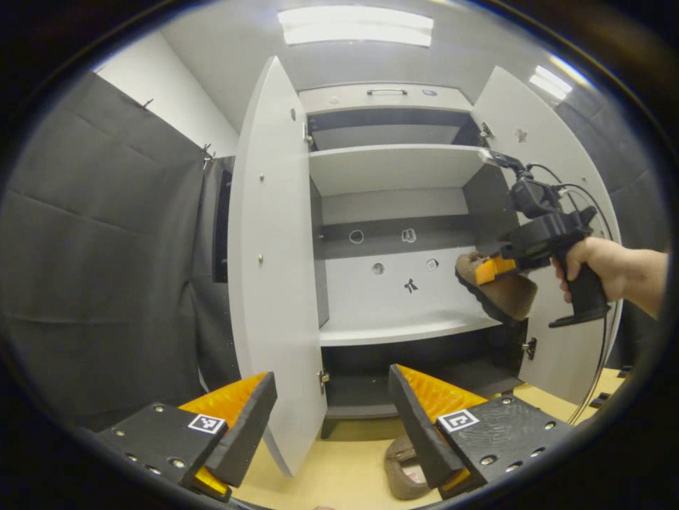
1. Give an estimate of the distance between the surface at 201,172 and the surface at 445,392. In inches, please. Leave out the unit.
64.5
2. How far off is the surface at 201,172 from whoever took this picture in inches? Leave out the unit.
47.4
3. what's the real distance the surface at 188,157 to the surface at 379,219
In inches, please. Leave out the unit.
50.7
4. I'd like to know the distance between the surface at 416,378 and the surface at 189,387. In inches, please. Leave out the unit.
48.5
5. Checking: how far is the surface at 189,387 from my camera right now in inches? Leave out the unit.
30.3
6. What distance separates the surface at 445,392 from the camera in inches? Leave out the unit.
3.7
